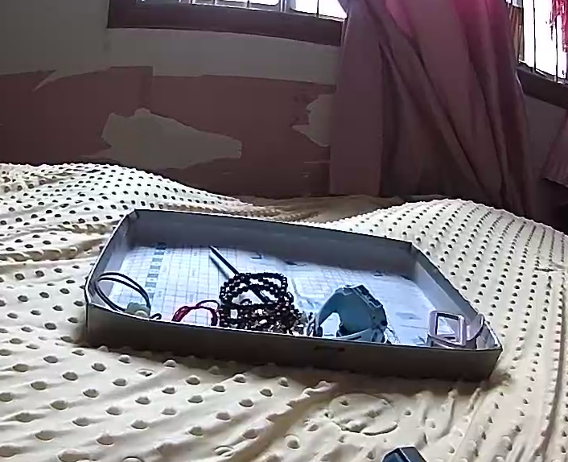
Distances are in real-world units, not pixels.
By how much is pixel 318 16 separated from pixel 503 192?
2.270ft

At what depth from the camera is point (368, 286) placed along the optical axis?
53.3 centimetres

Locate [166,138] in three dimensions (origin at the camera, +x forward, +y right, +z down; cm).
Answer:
(129.7, -30.6, -25.3)

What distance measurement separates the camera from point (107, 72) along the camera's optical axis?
1244 millimetres

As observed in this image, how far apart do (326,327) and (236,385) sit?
0.486 feet

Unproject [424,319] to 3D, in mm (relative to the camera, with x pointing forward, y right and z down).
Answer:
(482, 144, 83)

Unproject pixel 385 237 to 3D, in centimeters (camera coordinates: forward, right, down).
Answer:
(60.5, 12.6, 0.5)

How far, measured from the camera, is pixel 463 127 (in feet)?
4.224

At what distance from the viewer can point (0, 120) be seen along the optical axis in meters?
1.217

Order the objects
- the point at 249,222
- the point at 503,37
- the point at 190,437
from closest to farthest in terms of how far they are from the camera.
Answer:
the point at 190,437
the point at 249,222
the point at 503,37

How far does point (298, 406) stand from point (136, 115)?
44.94 inches

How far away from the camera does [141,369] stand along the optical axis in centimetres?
29.7

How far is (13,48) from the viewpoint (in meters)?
1.187

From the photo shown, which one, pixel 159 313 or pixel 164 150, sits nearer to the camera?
pixel 159 313

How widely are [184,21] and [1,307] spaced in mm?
1117

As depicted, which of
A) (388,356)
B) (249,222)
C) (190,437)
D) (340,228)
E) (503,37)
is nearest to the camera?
(190,437)

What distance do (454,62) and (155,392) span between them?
1247 millimetres

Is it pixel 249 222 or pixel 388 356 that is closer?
pixel 388 356

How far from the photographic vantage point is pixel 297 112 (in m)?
1.332

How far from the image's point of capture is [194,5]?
1.247 metres

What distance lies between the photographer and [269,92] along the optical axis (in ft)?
4.313

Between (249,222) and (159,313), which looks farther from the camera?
(249,222)

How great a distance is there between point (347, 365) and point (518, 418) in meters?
0.137
